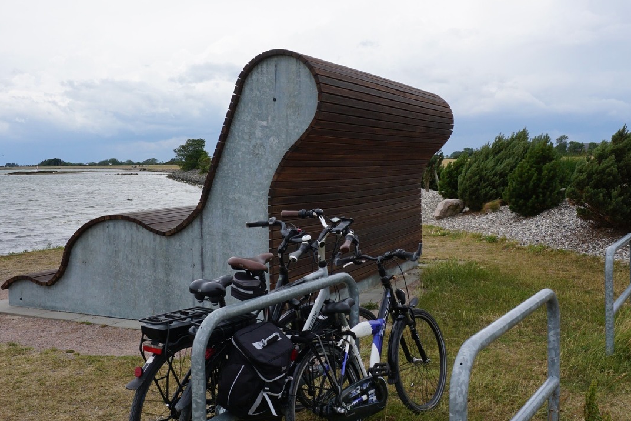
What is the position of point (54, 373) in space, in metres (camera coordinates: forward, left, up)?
(5.15, 2.26, -1.41)

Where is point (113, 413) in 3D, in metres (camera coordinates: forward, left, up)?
(4.23, 1.43, -1.43)

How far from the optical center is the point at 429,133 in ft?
30.0

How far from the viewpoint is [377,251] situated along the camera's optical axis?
27.8 ft

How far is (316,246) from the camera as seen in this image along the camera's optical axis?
382cm

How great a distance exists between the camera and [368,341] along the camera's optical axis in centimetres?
565

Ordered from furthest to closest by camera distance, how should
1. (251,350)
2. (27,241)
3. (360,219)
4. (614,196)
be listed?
(27,241)
(614,196)
(360,219)
(251,350)

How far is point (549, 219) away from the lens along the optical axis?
566 inches

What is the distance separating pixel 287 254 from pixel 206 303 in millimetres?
1220

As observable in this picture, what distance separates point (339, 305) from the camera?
3.48 m

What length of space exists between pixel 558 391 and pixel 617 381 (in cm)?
164

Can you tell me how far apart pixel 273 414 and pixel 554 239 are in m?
11.1

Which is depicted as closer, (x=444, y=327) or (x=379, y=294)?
(x=444, y=327)

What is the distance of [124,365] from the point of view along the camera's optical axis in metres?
5.24

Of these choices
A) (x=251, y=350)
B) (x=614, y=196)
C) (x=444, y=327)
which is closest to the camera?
(x=251, y=350)

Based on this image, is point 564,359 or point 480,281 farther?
point 480,281

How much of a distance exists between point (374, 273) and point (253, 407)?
5.83m

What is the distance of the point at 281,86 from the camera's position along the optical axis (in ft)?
19.9

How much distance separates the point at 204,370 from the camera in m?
2.56

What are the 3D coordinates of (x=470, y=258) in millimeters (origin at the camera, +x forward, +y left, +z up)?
(11413, -2922, -905)

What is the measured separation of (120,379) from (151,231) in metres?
2.20

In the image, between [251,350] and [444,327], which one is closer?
[251,350]

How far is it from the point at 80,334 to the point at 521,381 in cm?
453
